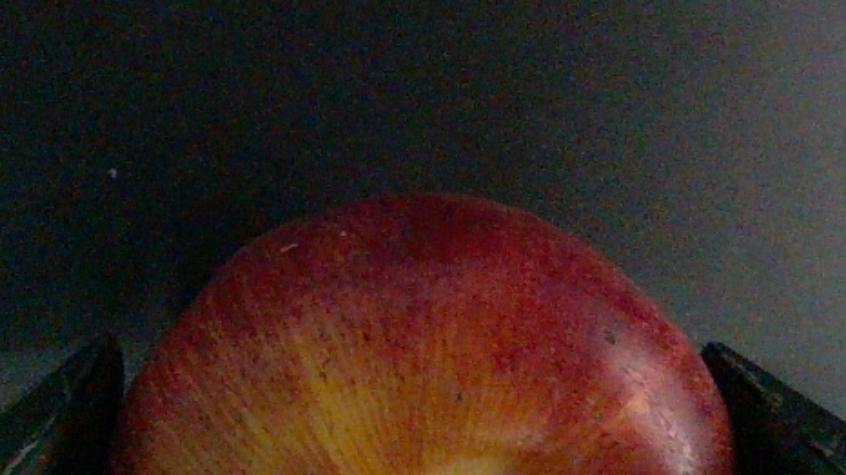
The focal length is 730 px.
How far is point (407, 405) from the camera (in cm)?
7.2
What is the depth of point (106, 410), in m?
0.091
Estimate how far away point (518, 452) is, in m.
0.073
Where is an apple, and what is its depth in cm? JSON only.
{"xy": [422, 376], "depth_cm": 7.2}
